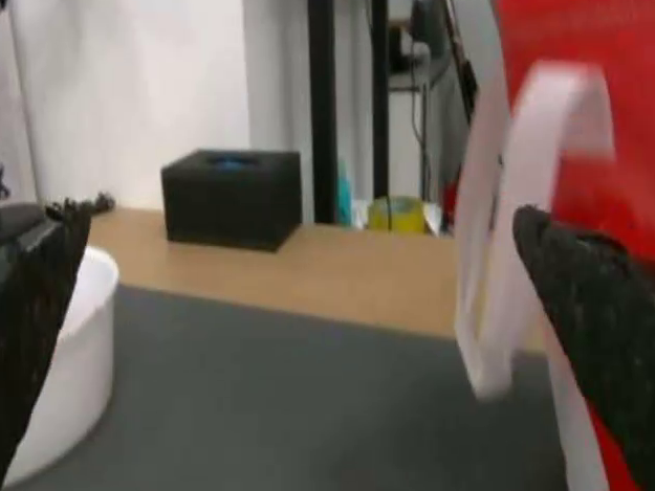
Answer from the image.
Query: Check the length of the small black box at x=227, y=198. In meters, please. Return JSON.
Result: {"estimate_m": 0.226}
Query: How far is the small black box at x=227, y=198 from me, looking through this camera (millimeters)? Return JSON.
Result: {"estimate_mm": 795}
